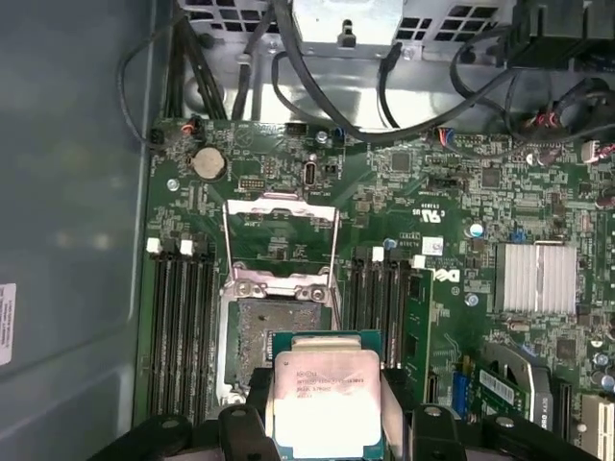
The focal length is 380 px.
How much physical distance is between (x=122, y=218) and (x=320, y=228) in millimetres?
119

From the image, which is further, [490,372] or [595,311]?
[595,311]

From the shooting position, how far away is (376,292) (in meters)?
0.238

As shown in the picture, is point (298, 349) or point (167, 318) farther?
point (167, 318)

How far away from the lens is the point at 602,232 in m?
0.240

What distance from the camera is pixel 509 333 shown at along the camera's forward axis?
0.239m

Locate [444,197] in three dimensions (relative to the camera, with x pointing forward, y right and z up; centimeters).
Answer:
(24.4, 8.9, 2.4)

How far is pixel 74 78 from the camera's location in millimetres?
166

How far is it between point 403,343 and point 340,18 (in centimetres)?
18.0

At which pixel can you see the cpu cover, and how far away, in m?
(281,241), 0.244 m

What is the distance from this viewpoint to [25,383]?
0.151 metres

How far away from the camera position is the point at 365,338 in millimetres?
162

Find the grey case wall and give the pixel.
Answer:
(67, 241)

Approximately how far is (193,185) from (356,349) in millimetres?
151

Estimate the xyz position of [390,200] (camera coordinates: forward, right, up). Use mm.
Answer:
(244, 55, 22)

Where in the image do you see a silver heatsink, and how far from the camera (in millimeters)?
[535,277], 230 millimeters

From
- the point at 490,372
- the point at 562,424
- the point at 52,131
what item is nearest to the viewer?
the point at 52,131

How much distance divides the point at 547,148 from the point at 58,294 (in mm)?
288

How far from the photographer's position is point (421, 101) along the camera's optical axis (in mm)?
259

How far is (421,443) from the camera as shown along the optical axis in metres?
0.093
